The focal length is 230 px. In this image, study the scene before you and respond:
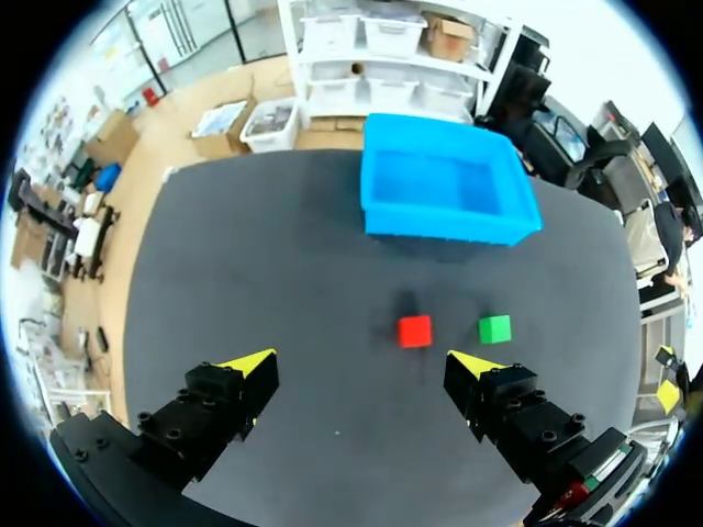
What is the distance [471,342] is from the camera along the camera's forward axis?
0.252 meters

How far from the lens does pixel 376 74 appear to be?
3.317ft

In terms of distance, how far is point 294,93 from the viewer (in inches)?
58.78

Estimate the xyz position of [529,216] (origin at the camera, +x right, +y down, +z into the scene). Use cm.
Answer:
(21.8, -6.7, 23.7)

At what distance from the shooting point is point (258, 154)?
0.334 meters

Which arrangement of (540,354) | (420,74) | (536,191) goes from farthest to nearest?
(420,74) → (536,191) → (540,354)

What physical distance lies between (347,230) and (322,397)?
0.206m

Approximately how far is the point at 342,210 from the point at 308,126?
138.1cm

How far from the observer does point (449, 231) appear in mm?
268

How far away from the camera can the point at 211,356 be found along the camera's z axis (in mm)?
235

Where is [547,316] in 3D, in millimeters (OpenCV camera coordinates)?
(279, 72, 260)

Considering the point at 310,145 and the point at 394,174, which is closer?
the point at 394,174

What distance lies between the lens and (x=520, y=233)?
0.246 m

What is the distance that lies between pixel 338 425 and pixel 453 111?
1.571 m

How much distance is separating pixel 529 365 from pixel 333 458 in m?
0.285

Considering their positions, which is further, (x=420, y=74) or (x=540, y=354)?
(x=420, y=74)

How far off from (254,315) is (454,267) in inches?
10.04

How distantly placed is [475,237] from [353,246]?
6.33 inches

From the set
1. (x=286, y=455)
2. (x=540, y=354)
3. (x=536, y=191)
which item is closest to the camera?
(x=286, y=455)

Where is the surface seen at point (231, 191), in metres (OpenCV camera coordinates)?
(-0.203, -0.120, 0.307)

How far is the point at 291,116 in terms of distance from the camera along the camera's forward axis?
112.6 cm

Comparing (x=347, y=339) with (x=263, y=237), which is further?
(x=263, y=237)

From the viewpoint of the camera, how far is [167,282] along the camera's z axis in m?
0.258
